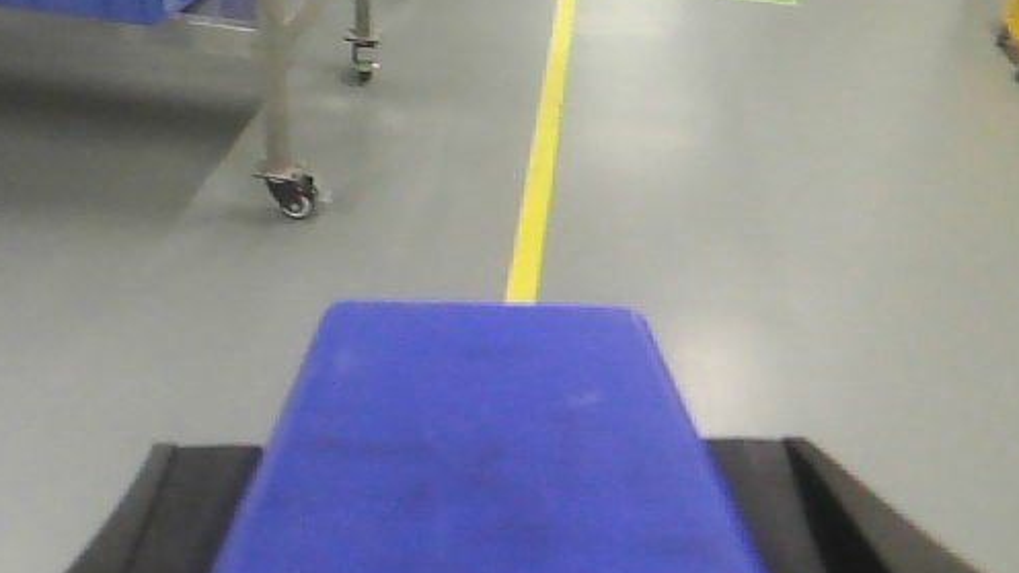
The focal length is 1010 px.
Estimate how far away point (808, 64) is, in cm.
281.1
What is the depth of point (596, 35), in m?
2.907
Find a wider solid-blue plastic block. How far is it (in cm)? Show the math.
Pixel: (487, 559)
Edges: (233, 531), (744, 531)
Size in pixels = 744 - 233 = 511 px
True size ≈ 4.1 cm
Depth = focal length · true size / size in pixels = 1010 · 4.1 / 511 = 8.1 cm
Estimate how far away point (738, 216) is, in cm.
208.8
